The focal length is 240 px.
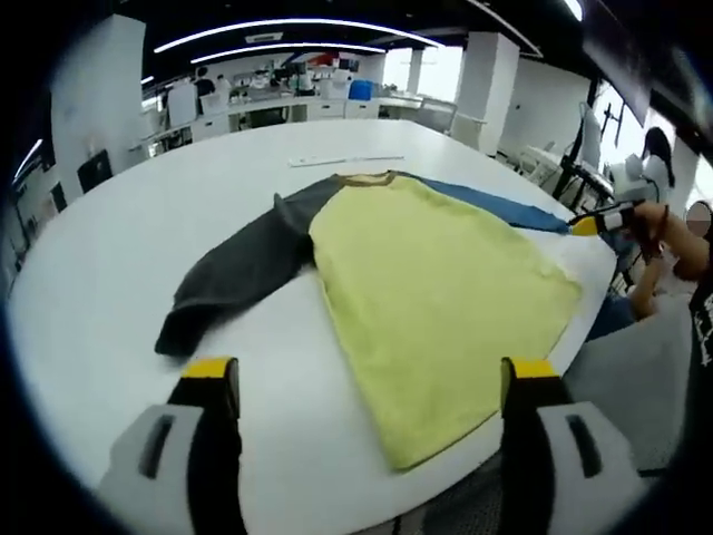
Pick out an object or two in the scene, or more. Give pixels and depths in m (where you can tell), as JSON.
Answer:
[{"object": "white table", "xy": [101, 290]}, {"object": "garment", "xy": [435, 290], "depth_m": 0.248}]

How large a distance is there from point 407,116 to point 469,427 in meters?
3.516

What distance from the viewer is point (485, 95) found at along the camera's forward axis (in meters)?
3.077

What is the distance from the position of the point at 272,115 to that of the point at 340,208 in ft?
10.487

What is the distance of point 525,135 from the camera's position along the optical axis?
3.568m

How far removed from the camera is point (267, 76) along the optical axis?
3.969 meters

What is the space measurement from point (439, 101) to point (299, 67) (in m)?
4.108

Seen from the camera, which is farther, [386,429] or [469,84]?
[469,84]

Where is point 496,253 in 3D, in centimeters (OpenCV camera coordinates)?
(19.1, -1.3, 30.9)

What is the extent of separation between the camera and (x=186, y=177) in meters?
0.448

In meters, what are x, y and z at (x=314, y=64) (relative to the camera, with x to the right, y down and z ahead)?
(-1.424, -5.422, 4.598)

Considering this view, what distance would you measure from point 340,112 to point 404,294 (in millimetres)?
2454

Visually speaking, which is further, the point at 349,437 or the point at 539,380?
the point at 349,437

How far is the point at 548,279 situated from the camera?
28.0 centimetres

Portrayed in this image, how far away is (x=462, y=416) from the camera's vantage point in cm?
15.0

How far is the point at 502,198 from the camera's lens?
47.4 centimetres

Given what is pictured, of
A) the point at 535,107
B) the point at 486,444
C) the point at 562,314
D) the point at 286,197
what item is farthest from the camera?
the point at 535,107

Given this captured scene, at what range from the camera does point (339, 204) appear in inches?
14.10
